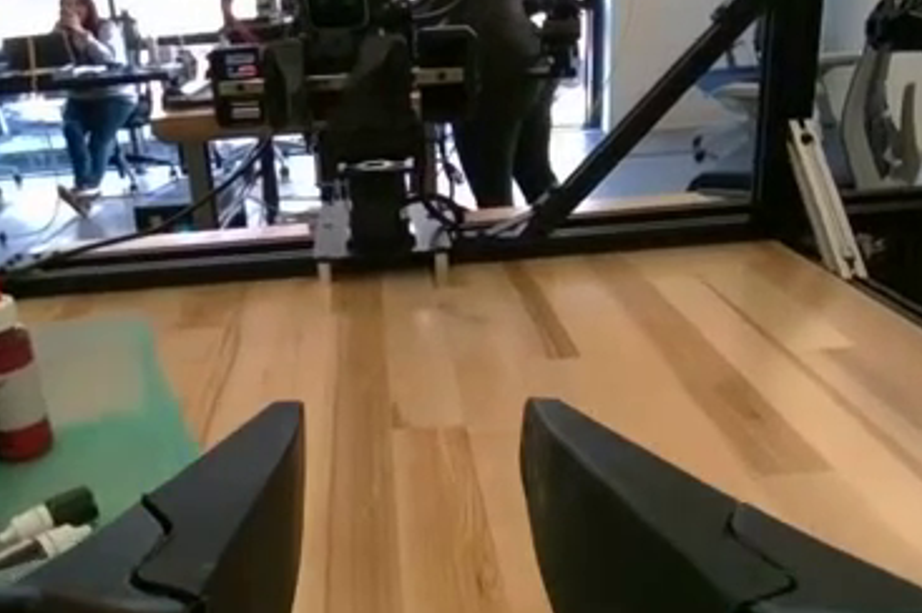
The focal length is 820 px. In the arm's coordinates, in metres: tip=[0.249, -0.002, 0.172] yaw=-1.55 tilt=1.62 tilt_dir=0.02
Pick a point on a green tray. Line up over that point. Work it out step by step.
Green tray: pixel (124, 443)
Spot straight below the gripper: below the image
Offset right in the image ≈ -0.159 m
Offset up in the image ≈ 0.341 m
Image right, in the arm's axes = (cos(yaw), sin(yaw)) = (cos(-1.55), sin(-1.55)) = (0.021, -1.000)
Image up, in the arm's axes = (-sin(yaw), cos(yaw)) = (1.000, 0.021)
Move = offset right · image right + offset up · image up = -0.159 · (0.021, -1.000) + 0.341 · (1.000, 0.021) = (0.338, 0.166) m
New position = tip + move = (0.249, -0.002) + (0.338, 0.166) = (0.587, 0.164) m
Length of the move = √(0.338² + 0.166²) = 0.377 m
Lined up to begin with (within 0.02 m)? 0.377 ≥ 0.02, so no
